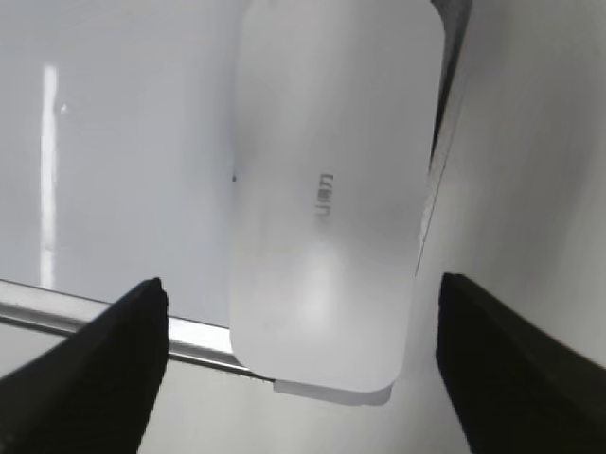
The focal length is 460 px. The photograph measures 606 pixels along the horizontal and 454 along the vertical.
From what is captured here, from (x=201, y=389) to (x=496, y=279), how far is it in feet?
0.474

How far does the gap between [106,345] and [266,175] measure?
75mm

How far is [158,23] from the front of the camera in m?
0.177

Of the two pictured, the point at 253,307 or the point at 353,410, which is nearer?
the point at 253,307

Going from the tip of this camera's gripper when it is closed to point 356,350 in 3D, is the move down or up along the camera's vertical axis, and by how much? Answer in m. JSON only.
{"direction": "down", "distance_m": 0.023}

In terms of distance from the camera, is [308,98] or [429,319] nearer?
[308,98]

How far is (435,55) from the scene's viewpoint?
0.448 ft

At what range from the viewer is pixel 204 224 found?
194 mm

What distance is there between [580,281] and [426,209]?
7.0 cm

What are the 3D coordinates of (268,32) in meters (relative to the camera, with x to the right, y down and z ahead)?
(-0.011, -0.054, 0.142)

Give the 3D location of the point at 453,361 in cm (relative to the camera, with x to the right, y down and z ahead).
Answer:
(3.5, 3.6, 11.0)

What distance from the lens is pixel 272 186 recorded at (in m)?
0.148

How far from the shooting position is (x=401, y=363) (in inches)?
6.36

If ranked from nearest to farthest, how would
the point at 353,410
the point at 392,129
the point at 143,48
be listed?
1. the point at 392,129
2. the point at 143,48
3. the point at 353,410

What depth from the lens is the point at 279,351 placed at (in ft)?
0.542

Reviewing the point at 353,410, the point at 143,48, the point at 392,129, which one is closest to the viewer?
the point at 392,129

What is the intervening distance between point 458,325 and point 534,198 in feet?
0.335

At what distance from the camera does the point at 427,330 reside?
20.4cm

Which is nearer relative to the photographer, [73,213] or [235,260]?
[235,260]

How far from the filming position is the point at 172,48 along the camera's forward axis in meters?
0.178

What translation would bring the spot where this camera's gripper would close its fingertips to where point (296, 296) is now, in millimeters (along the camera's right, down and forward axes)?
(-2, 4, 36)

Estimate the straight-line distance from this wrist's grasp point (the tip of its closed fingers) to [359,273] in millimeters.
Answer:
36

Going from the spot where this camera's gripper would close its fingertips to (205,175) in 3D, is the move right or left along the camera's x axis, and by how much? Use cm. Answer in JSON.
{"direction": "left", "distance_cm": 3.9}

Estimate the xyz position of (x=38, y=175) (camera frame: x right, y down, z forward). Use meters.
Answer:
(-0.112, -0.014, 0.196)

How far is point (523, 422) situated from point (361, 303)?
3.06 inches

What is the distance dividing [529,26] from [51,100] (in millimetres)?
186

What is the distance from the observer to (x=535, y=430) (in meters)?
0.076
